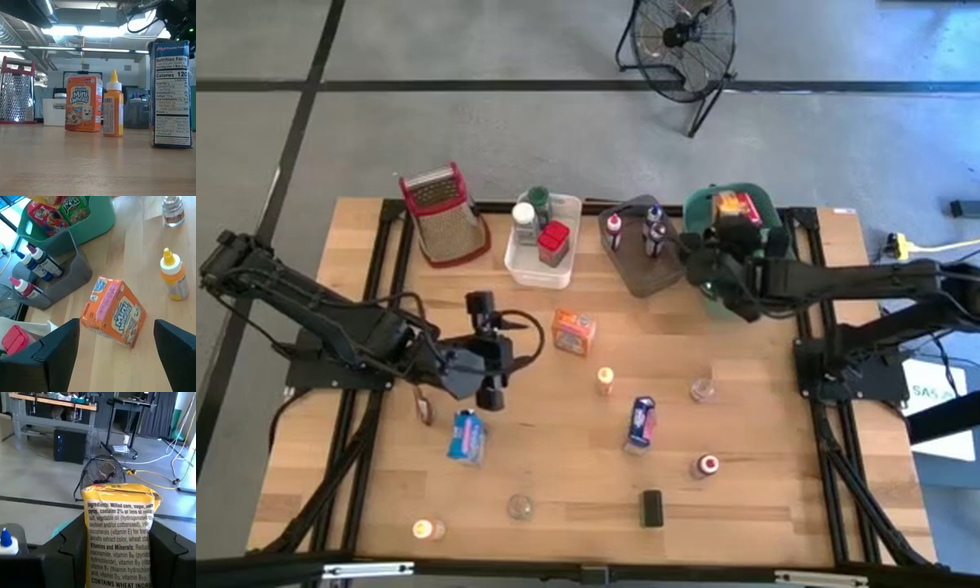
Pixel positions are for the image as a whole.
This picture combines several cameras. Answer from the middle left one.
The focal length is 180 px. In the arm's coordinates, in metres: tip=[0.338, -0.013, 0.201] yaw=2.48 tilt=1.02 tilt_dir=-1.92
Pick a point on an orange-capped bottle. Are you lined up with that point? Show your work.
Orange-capped bottle: pixel (174, 275)
Going straight down, the gripper lands at: (169, 377)
Error right in the image ≈ 0.045 m
Error up in the image ≈ 0.119 m
Image right, in the arm's axes = (cos(yaw), sin(yaw)) = (cos(2.48), sin(2.48)) = (-0.789, 0.614)
Image up, in the arm's axes = (-sin(yaw), cos(yaw)) = (-0.614, -0.789)
Move = error right · image right + error up · image up = 0.045 · (-0.789, 0.614) + 0.119 · (-0.614, -0.789) = (-0.109, -0.066) m
Target = tip + move = (0.338, -0.013) + (-0.109, -0.066) = (0.229, -0.079) m
Distance to move = √((-0.109)² + (-0.066)²) = 0.127 m
Lined up (within 0.02 m)? 0.127 ≥ 0.02, so no
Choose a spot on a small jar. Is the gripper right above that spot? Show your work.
Small jar: pixel (173, 209)
Going straight down, the gripper lands at: (169, 377)
Error right in the image ≈ 0.082 m
Error up in the image ≈ 0.305 m
Image right, in the arm's axes = (cos(yaw), sin(yaw)) = (cos(2.48), sin(2.48)) = (-0.789, 0.614)
Image up, in the arm's axes = (-sin(yaw), cos(yaw)) = (-0.614, -0.789)
Move = error right · image right + error up · image up = 0.082 · (-0.789, 0.614) + 0.305 · (-0.614, -0.789) = (-0.252, -0.190) m
Target = tip + move = (0.338, -0.013) + (-0.252, -0.190) = (0.086, -0.203) m
Distance to move = √((-0.252)² + (-0.190)²) = 0.316 m
Lined up (within 0.02 m)? 0.316 ≥ 0.02, so no
